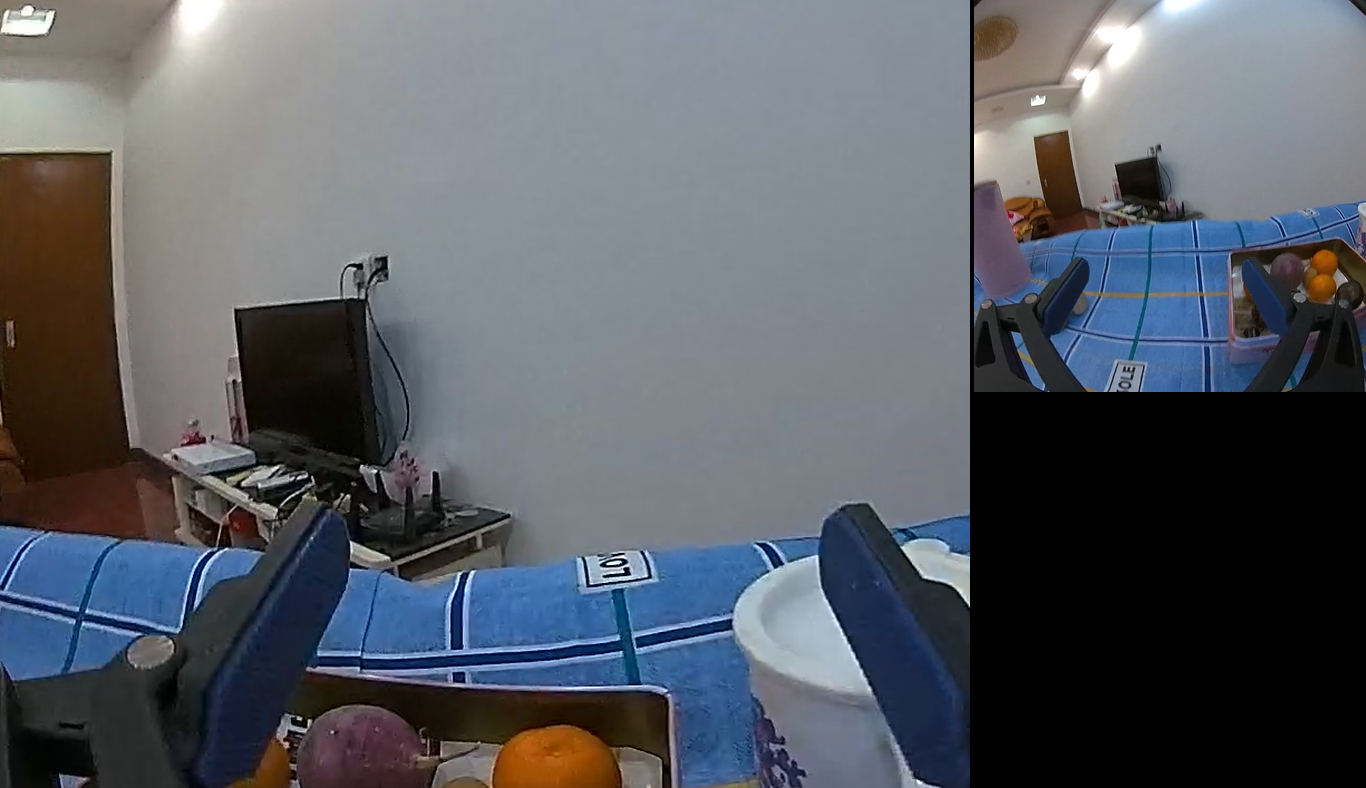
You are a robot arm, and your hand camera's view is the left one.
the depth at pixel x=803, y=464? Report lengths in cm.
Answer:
About 111.7 centimeters from the camera.
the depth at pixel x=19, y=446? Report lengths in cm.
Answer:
About 369.0 centimeters from the camera.
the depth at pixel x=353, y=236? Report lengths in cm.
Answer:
About 200.7 centimeters from the camera.
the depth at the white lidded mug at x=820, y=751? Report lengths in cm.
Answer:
About 16.2 centimeters from the camera.
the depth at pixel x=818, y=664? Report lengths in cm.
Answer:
About 16.8 centimeters from the camera.
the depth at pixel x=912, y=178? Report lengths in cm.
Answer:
About 89.2 centimeters from the camera.
